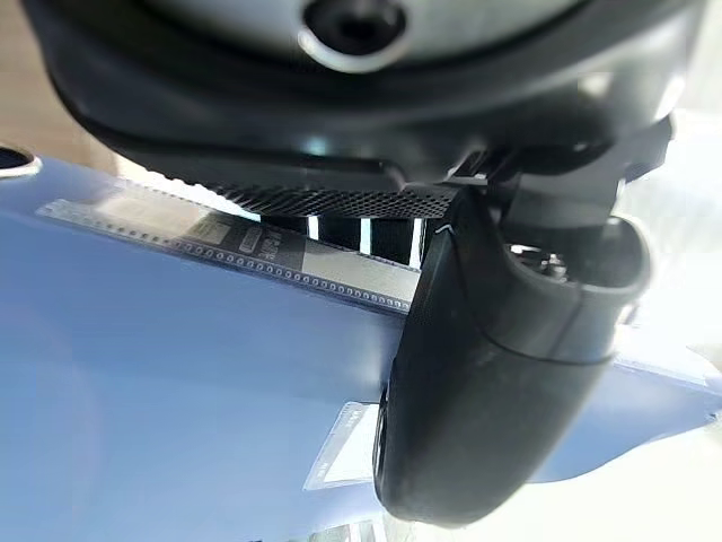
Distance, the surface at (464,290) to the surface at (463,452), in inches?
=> Approx. 1.5 in.
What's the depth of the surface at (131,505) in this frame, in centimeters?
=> Approx. 14.7 cm.
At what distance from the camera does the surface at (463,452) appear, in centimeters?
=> Approx. 7.4 cm.
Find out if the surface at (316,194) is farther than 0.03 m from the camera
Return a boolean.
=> True
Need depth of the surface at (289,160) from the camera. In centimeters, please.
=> Approx. 6.1 cm.
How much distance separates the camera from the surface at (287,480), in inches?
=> Approx. 6.1 in.
